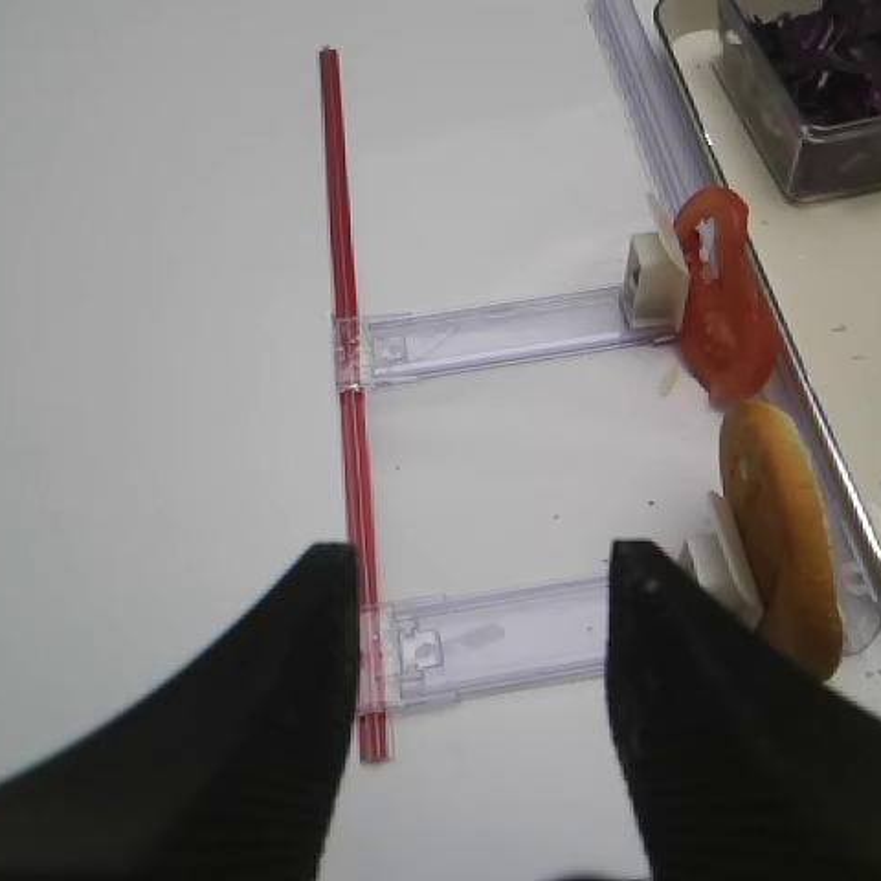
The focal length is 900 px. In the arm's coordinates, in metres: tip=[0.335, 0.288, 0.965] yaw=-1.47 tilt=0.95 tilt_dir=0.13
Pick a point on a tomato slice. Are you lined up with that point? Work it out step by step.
Tomato slice: at (718, 294)
Where the gripper would land if lowered vertically: (503, 833)
Error right in the picture ≈ 0.097 m
Error up in the picture ≈ 0.199 m
Picture right, in the arm's axes = (cos(yaw), sin(yaw)) = (cos(-1.47), sin(-1.47)) = (0.101, -0.995)
Picture up, in the arm's axes = (-sin(yaw), cos(yaw)) = (0.995, 0.101)
Move = error right × picture right + error up × picture up = 0.097 × (0.101, -0.995) + 0.199 × (0.995, 0.101) = (0.208, -0.076) m
New position = tip + move = (0.335, 0.288) + (0.208, -0.076) = (0.543, 0.212) m
Distance to move = √(0.208² + (-0.076)²) = 0.221 m
Lined up (within 0.02 m)? 0.221 ≥ 0.02, so no
